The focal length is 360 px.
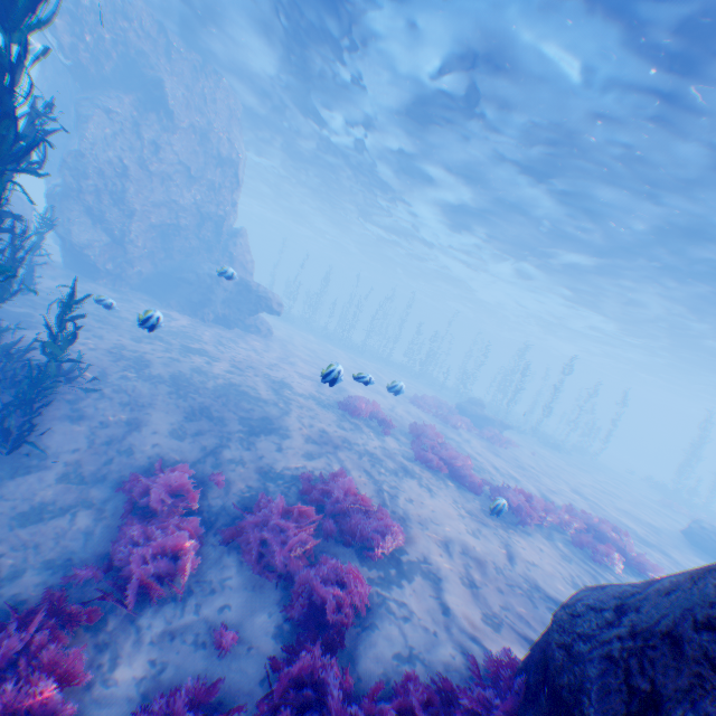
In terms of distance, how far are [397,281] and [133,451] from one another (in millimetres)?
65122

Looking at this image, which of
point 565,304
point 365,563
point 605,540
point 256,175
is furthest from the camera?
point 256,175

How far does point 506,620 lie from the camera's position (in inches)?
239

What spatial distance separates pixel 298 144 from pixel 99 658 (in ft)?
89.8

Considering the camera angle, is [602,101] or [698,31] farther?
[602,101]

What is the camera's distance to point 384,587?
595 centimetres

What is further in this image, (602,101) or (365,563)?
(602,101)

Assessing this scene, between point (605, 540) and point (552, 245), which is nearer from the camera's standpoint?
point (605, 540)

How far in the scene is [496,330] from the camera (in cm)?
7781

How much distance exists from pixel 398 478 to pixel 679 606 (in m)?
7.72

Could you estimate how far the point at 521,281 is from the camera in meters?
33.3

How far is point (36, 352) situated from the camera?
8.99m

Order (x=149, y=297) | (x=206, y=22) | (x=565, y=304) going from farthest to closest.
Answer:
(x=565, y=304), (x=149, y=297), (x=206, y=22)

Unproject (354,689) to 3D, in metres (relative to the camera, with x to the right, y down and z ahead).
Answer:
(-0.05, 4.01, 4.33)

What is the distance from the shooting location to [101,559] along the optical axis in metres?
5.53

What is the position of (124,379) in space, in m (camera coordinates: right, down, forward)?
(-6.33, 0.59, 9.71)

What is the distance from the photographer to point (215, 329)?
18.9 m

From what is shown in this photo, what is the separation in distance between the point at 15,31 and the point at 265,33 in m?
13.4

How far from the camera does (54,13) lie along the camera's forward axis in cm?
499

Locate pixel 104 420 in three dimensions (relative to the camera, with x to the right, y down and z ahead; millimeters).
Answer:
(-5740, 1406, 8109)

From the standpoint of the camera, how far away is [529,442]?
28.6 meters

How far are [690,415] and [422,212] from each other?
278ft

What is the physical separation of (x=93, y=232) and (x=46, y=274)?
294cm
